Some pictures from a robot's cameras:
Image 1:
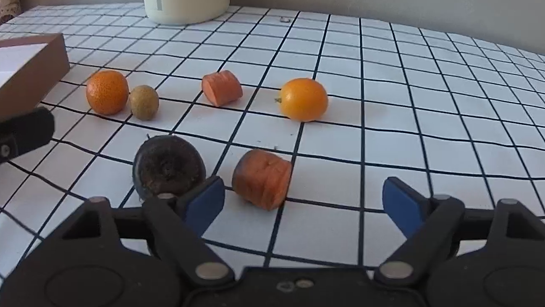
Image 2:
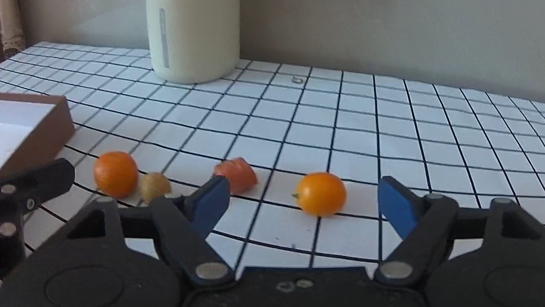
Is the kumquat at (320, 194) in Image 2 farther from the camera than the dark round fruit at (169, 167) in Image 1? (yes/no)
yes
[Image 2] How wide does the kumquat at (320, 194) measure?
0.038 metres
